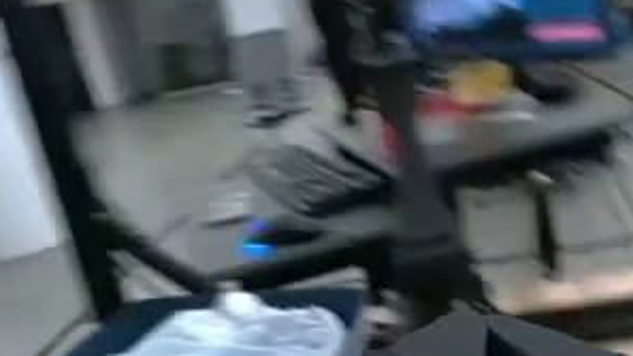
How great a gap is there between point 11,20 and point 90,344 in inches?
12.85

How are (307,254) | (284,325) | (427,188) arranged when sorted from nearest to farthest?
(284,325) < (427,188) < (307,254)

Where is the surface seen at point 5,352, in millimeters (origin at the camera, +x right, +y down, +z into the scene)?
(-1338, 767, 3163)

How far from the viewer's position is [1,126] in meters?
4.339

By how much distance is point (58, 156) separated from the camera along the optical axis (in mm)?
757

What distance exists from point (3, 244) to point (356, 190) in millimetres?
3862

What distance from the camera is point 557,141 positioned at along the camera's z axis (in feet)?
3.711

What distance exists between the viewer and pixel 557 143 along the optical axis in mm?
1132

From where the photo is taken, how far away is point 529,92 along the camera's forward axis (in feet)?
4.627

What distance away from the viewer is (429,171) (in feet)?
2.626

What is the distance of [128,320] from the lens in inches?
30.05

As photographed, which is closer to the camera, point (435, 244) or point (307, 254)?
point (435, 244)

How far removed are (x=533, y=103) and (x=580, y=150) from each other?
0.872 ft

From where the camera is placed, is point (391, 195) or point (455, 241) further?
point (391, 195)

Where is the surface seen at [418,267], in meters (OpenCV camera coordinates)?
(0.111, 0.096, 0.731)

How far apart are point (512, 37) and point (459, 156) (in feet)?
0.726

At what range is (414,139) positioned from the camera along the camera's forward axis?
2.725 ft

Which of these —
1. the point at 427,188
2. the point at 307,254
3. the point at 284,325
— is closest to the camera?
the point at 284,325

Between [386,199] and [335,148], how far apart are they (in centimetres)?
33.2

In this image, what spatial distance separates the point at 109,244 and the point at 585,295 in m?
0.562

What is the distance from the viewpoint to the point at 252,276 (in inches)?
41.32

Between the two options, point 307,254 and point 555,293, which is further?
point 307,254

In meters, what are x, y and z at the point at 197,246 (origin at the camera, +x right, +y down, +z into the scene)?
(-0.194, 0.115, 1.184)
